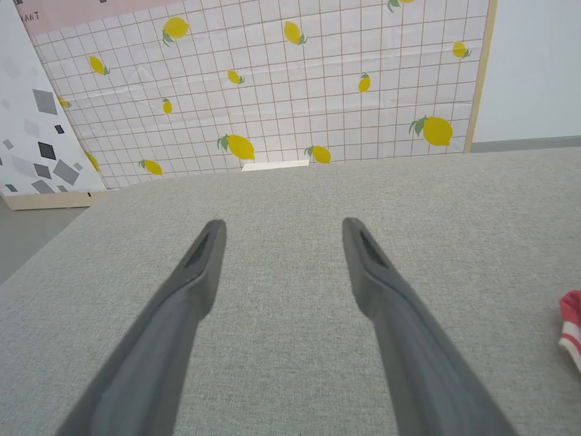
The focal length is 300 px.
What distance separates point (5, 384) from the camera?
0.655ft

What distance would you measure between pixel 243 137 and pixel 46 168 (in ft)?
2.767

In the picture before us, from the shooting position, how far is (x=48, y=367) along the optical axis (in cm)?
20.7

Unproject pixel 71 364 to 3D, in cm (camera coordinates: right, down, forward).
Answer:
(-16.3, 11.0, 20.8)

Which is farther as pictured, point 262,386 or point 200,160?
point 200,160

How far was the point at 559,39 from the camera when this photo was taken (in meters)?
0.873

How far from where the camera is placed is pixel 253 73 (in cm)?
82.6

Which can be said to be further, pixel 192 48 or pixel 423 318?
pixel 192 48

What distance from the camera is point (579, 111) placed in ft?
3.243

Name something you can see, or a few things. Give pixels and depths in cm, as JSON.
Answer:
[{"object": "lemon-print panel", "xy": [273, 84], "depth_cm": 84.1}]

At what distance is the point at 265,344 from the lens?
8.08 inches

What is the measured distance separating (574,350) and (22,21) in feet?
4.289

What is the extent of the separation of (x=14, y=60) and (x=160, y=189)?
2.979ft

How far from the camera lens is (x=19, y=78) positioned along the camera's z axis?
87.4 centimetres

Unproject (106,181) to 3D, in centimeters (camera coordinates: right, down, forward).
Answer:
(-72.6, -14.5, 111.0)

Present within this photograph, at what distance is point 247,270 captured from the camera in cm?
26.4

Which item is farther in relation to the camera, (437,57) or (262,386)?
(437,57)

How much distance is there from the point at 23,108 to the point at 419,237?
4.307 feet
